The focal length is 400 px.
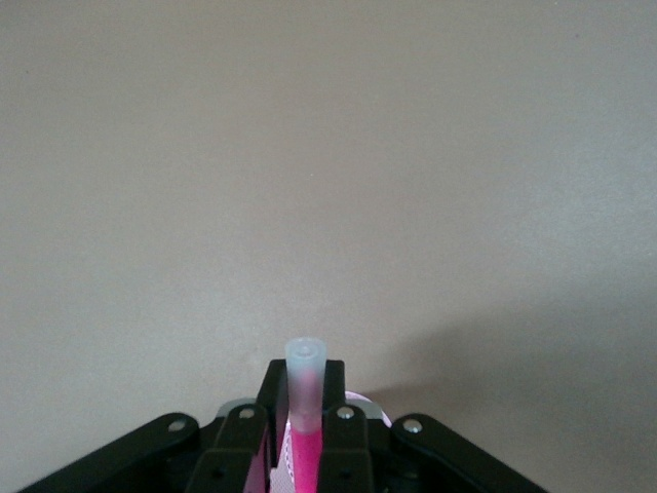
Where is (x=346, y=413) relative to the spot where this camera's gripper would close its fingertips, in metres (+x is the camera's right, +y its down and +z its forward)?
(0.015, -0.013, -0.045)

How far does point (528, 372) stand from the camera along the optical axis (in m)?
0.273

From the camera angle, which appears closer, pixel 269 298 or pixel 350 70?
pixel 269 298

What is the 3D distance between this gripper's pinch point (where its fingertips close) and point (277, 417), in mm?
34

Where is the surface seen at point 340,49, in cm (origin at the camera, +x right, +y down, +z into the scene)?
(0.8, -17.2, 33.8)

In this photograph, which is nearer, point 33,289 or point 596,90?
point 596,90

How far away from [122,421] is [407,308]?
0.787 ft

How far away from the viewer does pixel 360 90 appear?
0.329 metres

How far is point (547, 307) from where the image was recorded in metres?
0.279

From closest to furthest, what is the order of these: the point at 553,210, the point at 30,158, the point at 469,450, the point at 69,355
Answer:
the point at 469,450, the point at 553,210, the point at 69,355, the point at 30,158

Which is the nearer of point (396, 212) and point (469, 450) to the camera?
point (469, 450)

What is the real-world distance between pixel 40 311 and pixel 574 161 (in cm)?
44.9

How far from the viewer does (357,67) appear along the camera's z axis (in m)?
0.333

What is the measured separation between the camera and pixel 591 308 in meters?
0.274

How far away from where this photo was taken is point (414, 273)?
0.974ft

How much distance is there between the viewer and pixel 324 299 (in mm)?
304

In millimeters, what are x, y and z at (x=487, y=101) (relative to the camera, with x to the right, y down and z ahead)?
(122, -118, 311)

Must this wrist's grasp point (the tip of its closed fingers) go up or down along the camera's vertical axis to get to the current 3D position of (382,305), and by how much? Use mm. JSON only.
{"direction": "up", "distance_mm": 22}

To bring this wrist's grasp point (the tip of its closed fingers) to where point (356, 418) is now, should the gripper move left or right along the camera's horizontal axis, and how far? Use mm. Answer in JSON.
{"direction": "right", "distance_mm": 18}

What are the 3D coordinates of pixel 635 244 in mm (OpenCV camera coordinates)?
(214, -4, 277)

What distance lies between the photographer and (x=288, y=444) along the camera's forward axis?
8.64 inches

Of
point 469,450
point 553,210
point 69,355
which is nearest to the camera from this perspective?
point 469,450

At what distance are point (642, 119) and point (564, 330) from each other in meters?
0.167

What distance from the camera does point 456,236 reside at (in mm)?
297

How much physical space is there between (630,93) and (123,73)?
1.405ft

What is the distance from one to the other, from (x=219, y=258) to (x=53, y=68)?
26.3cm

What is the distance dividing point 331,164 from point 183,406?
222 millimetres
